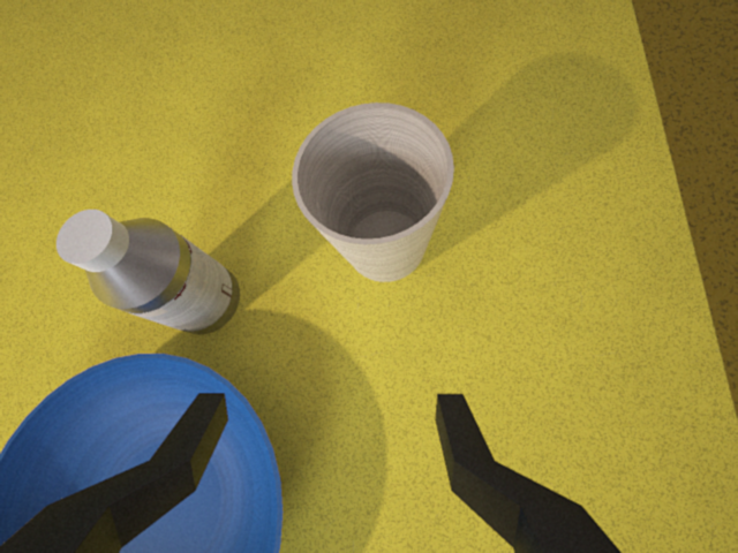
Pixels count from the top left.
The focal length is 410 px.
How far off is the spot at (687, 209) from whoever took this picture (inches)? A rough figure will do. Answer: 43 in.
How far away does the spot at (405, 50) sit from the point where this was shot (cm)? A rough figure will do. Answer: 38 cm.
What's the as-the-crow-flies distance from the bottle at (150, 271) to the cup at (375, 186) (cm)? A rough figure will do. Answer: 16 cm.
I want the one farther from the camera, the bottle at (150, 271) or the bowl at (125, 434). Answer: The bowl.
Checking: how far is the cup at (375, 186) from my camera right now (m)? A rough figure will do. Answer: 0.30 m.
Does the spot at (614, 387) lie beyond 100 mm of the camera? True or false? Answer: True.
